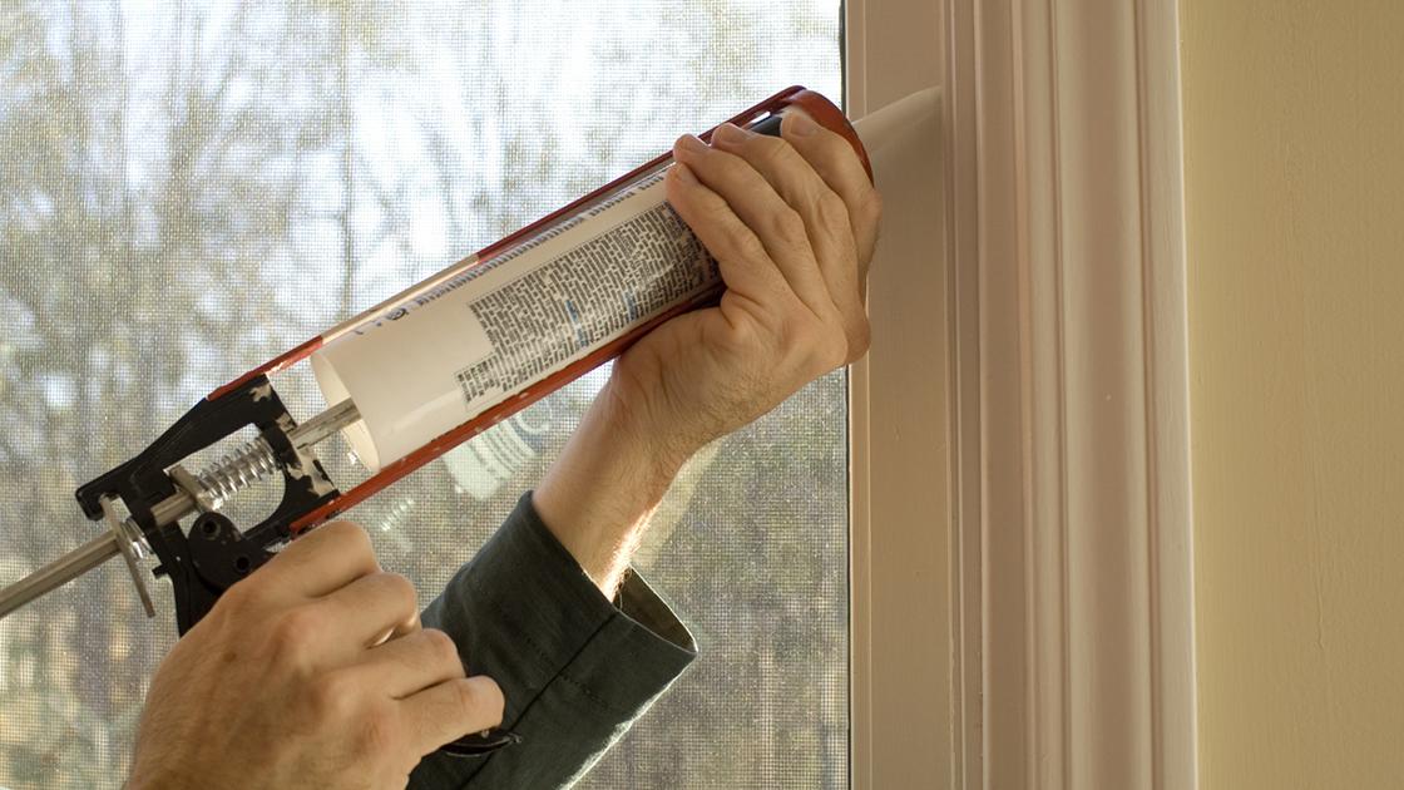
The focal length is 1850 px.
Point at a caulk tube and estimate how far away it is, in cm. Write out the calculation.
Pixel: (523, 315)
Endpoints: (346, 429), (851, 129)
Apparent span = sqrt((851 - 346)^2 + (429 - 129)^2) = 587 px
Physical span: about 21.5 cm
Distance = focal length * physical span / apparent span = 1850 * 21.5 / 587 = 67.8 cm
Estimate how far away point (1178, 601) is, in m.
0.65
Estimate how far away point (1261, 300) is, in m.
0.66
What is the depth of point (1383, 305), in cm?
64.9
